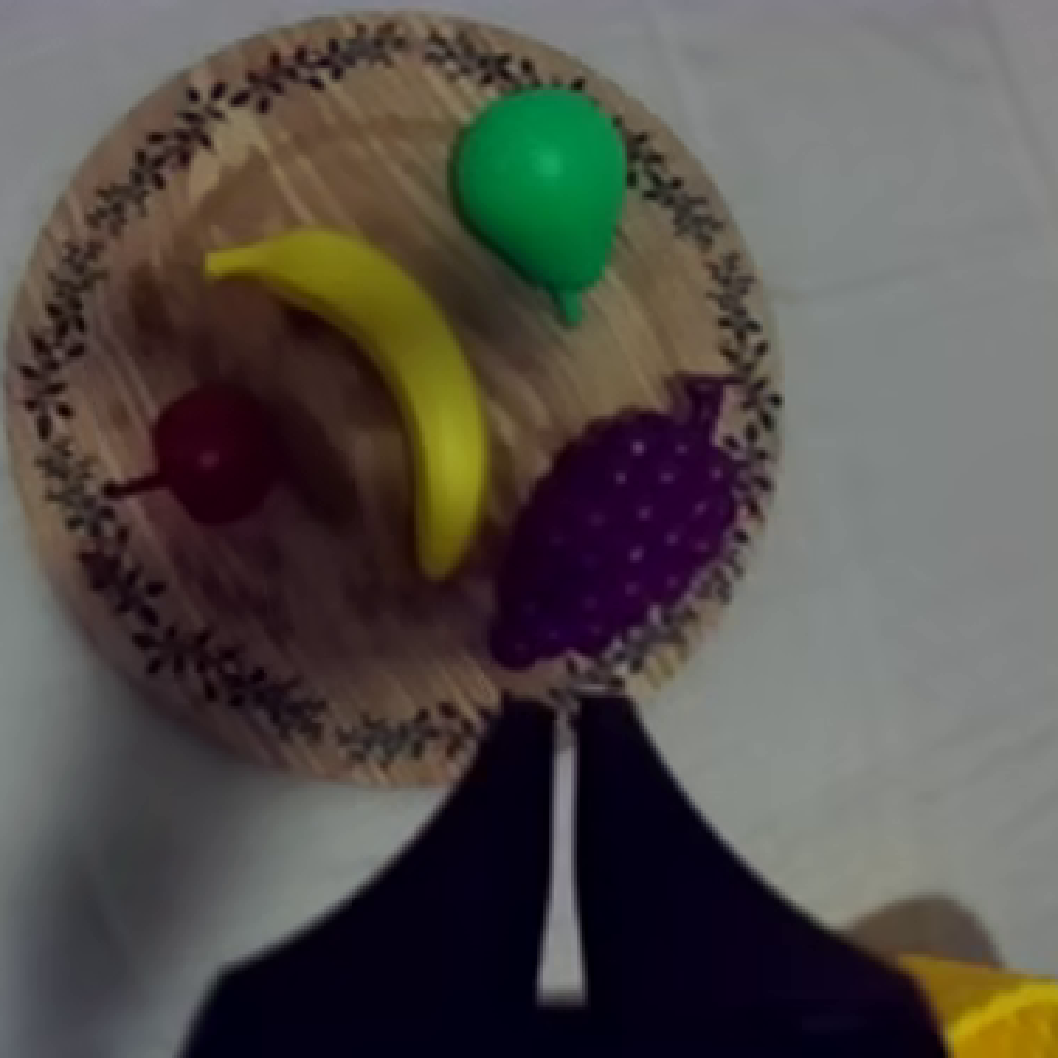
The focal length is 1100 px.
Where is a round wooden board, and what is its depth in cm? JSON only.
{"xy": [271, 623], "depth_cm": 38.7}
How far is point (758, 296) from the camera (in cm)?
45.1
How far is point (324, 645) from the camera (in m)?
0.394
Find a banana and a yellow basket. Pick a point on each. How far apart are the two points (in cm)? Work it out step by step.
Banana: pixel (316, 265), depth ≈ 37.5 cm
Yellow basket: pixel (1000, 1014), depth ≈ 37.5 cm
Difference in the image plane ≈ 38.2 cm
Depth difference = 37.5 - 37.5 = 0.0 cm
Straight-line distance = √(difference in the image plane² + depth difference²) = √(38.2² + 0.0²) = 38.2 cm
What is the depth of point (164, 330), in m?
0.379
